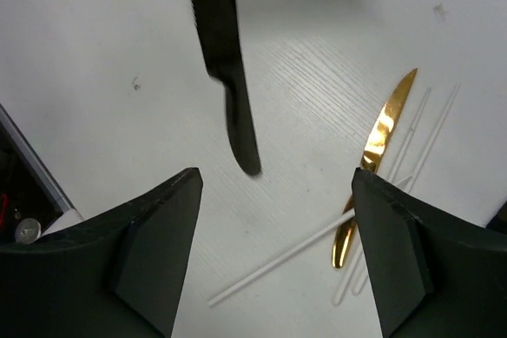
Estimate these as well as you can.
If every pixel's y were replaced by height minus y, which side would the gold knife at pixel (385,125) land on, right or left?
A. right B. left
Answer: A
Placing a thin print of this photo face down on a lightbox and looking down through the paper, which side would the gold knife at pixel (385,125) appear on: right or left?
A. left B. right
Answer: A
